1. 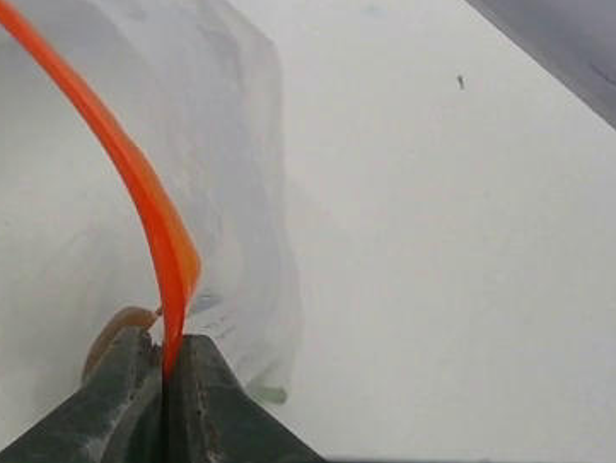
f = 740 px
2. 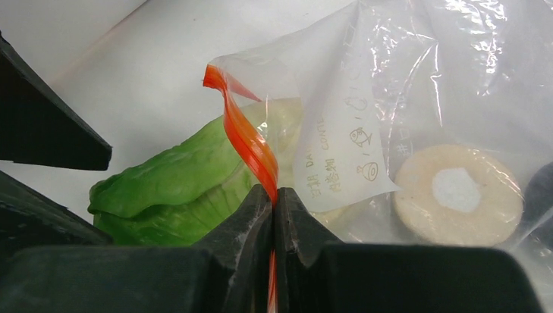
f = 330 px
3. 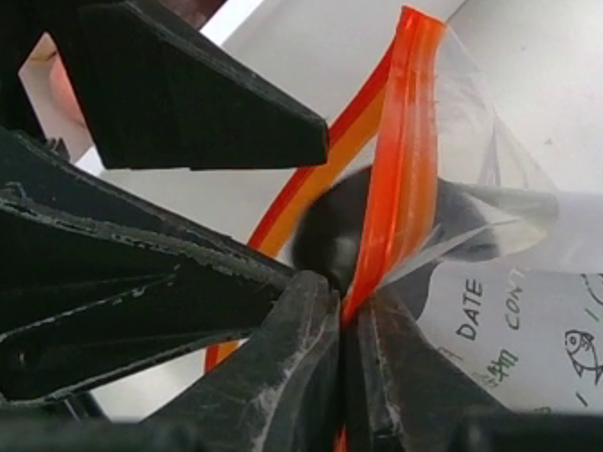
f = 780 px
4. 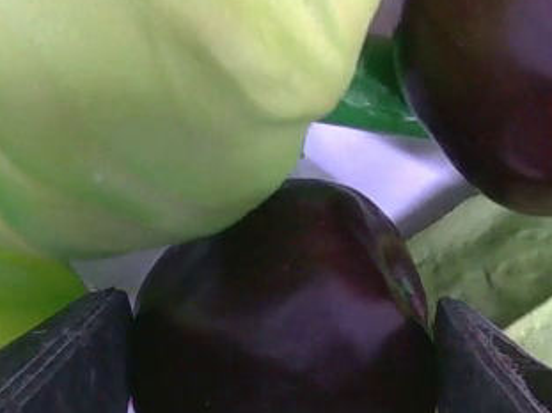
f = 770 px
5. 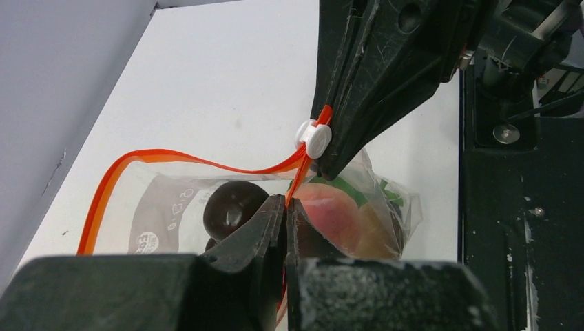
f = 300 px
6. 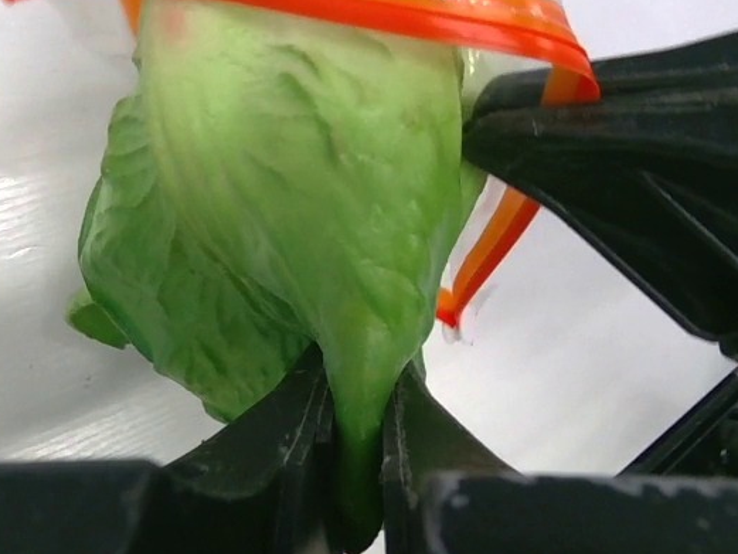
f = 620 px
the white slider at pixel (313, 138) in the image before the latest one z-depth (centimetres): 12.8
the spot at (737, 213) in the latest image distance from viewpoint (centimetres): 11.9
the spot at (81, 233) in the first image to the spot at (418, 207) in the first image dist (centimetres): 22.7
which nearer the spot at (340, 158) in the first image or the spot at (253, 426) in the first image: spot at (253, 426) in the first image
